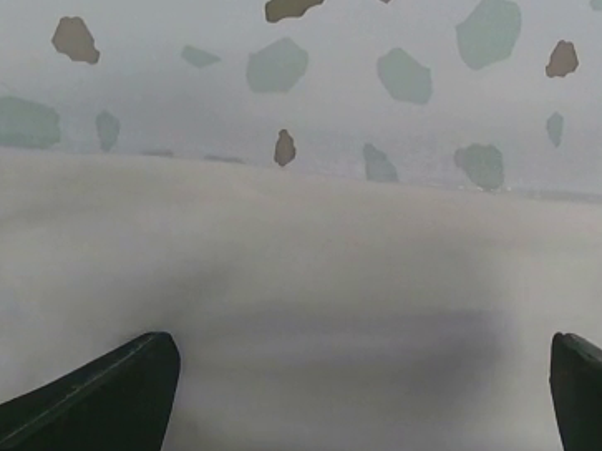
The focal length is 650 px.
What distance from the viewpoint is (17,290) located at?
0.496 feet

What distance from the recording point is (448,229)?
6.40 inches

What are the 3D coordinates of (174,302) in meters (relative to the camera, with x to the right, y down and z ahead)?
(-0.029, 0.018, 0.155)

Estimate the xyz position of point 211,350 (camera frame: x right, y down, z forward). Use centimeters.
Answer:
(-2.1, 3.0, 15.7)

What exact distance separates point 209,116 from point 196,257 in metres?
0.03

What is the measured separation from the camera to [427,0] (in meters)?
0.16

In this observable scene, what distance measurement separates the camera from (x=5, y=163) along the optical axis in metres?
0.15

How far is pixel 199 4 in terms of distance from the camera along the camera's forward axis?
0.503ft

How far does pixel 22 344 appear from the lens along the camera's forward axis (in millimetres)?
152

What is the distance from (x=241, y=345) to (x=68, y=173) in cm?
5.5

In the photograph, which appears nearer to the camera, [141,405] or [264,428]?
[141,405]

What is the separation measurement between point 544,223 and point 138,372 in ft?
0.35

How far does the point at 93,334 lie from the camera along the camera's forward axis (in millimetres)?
154

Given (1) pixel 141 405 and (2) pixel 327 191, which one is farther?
(2) pixel 327 191

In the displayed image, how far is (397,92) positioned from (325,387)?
7.5cm

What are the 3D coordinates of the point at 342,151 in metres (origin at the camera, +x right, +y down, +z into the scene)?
(0.010, -0.018, 0.159)

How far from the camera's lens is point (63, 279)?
0.500 ft

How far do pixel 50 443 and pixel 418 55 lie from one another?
11.6cm

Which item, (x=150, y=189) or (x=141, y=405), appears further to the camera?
(x=150, y=189)

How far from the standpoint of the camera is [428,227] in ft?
0.53

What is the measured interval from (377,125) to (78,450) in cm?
9.6
